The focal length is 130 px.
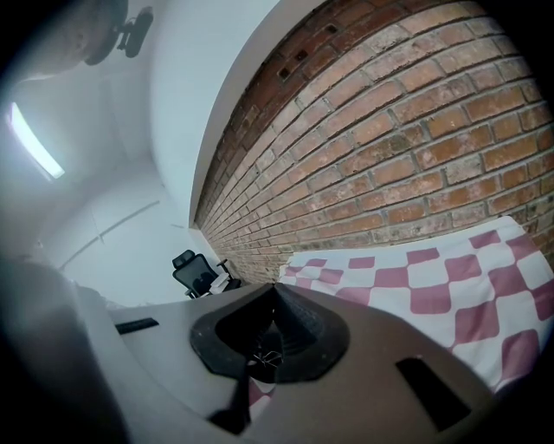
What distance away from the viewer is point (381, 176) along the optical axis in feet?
0.913

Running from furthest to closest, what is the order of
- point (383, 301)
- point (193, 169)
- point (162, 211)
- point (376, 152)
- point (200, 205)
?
point (162, 211)
point (200, 205)
point (193, 169)
point (376, 152)
point (383, 301)

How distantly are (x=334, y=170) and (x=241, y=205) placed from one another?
565 mm

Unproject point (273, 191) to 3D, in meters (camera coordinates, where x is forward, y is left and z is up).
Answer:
(0.552, 0.021, 0.127)

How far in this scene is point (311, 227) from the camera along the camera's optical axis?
0.517 meters

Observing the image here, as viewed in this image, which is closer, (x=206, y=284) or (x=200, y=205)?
(x=200, y=205)

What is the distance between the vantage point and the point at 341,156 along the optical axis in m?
0.321

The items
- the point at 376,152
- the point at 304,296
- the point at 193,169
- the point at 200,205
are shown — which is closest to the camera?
the point at 304,296

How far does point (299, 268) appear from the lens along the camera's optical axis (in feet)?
1.695

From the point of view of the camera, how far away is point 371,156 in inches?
10.67

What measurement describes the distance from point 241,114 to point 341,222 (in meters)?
0.574

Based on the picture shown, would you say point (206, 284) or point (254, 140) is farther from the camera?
point (206, 284)

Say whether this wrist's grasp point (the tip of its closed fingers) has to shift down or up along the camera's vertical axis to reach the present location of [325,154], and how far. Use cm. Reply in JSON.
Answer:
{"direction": "up", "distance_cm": 24.5}

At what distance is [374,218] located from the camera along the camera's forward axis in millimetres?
339

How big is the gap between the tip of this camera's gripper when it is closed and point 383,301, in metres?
0.282

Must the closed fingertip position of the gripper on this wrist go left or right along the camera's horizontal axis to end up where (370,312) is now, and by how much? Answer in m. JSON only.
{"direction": "right", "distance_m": 0.059}

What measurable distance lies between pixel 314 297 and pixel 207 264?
6.762 feet

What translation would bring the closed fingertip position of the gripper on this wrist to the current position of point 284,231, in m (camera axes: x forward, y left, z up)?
(0.526, -0.038, 0.003)

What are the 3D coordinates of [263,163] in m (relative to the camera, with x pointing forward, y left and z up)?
(0.506, 0.059, 0.233)

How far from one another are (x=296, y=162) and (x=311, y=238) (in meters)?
0.308

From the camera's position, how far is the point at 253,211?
28.39 inches

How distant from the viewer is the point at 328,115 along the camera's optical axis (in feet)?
0.927

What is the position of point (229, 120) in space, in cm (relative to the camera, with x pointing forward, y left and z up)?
(48.8, 21.7, 45.0)

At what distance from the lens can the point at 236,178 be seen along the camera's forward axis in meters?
0.669

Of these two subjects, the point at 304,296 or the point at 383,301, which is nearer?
the point at 304,296

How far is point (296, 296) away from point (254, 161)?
55.7 cm

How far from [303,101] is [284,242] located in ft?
1.953
